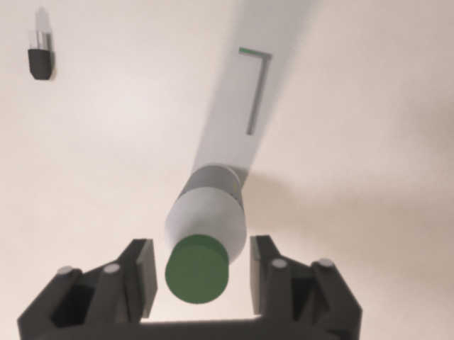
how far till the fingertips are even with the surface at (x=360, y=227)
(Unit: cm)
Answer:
Approximately 16.3 centimeters
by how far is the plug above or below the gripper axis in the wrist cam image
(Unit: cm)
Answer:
Up 9.5 centimeters
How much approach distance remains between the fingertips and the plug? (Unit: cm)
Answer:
Approximately 16.9 centimeters
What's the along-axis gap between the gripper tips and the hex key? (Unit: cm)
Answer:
Approximately 17.1 centimeters
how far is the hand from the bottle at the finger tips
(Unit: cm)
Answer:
Approximately 3.2 centimeters
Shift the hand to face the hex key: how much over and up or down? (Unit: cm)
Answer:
Right 4.2 centimeters, up 7.2 centimeters
